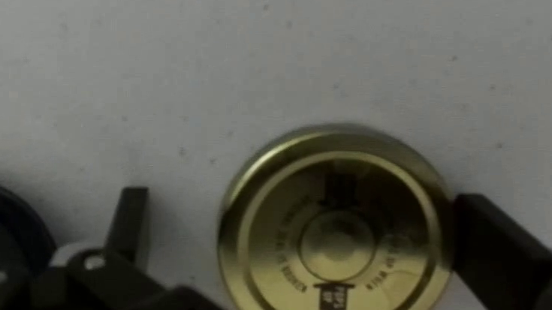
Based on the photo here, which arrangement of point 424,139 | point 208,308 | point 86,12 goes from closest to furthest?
point 208,308, point 86,12, point 424,139

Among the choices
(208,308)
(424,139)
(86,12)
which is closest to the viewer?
(208,308)

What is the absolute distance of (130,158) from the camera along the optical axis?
0.151m

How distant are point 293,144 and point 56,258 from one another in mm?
70

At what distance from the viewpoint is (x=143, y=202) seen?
0.462ft

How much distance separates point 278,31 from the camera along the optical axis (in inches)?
5.89

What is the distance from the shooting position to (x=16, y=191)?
14.9 cm

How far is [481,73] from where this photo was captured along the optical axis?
0.159m

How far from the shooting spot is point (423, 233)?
16.2 cm

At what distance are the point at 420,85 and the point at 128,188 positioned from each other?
0.281ft

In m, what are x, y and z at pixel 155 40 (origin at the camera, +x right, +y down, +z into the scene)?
(-0.032, -0.031, 0.145)

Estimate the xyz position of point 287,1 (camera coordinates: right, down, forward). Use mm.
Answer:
(3, -41, 148)

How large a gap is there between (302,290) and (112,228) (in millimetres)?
62

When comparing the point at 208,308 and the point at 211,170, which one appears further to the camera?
the point at 211,170

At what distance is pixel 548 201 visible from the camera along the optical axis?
0.558 ft

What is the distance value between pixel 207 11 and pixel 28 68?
0.051 metres

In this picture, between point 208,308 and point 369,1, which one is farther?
point 369,1

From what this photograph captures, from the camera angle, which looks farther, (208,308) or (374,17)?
(374,17)

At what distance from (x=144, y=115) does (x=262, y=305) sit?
65 millimetres

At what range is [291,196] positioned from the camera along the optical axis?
155 millimetres

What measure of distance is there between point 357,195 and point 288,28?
50 millimetres

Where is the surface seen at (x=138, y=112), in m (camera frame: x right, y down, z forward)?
(-0.038, -0.012, 0.149)

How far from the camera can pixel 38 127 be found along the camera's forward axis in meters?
0.146
